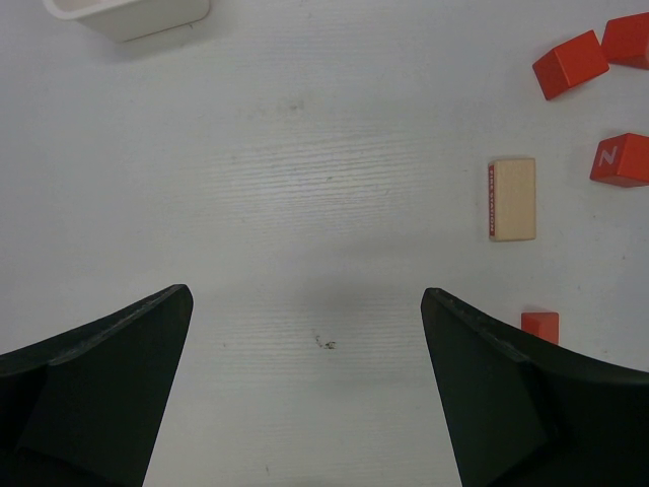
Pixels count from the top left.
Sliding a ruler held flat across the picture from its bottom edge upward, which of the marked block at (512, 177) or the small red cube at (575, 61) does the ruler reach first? the marked block
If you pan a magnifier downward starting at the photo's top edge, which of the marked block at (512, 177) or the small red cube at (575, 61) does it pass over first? the small red cube
